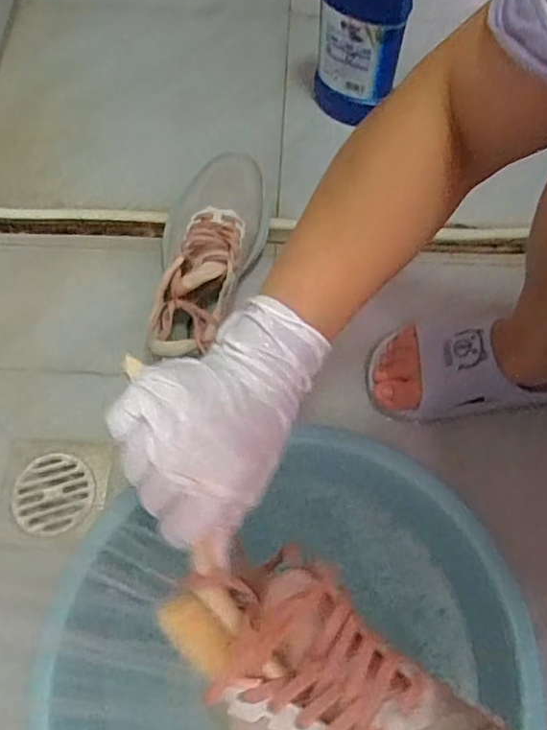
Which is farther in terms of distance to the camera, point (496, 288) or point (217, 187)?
point (496, 288)

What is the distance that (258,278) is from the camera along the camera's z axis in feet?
2.21

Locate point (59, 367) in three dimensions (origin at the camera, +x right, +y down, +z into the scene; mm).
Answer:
(-221, 2, 639)

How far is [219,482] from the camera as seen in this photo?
31.2 cm

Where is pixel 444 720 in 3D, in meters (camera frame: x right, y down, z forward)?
(0.076, 0.156, 0.271)

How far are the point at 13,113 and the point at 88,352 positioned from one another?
31.9 cm

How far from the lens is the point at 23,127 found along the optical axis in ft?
2.40

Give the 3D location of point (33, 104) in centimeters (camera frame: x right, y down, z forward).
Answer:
(-29.3, -32.0, 73.6)

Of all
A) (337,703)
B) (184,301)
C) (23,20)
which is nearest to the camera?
(337,703)

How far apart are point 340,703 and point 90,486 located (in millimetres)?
368

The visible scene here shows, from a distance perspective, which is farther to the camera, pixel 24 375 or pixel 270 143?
pixel 270 143

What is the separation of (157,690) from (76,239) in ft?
1.54

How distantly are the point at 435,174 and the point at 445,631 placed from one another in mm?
360

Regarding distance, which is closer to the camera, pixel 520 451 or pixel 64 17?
pixel 520 451

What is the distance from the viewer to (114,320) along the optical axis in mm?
664

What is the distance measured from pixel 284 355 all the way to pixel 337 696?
173 mm

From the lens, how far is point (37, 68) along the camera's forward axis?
0.75 m

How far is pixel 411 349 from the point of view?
0.60 metres

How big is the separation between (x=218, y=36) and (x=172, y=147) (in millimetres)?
166

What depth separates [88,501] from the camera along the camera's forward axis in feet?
1.93

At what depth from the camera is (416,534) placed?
50.5 cm

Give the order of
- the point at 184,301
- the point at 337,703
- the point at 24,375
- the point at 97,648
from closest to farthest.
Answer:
the point at 337,703 < the point at 97,648 < the point at 184,301 < the point at 24,375

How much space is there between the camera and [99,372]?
64.2cm
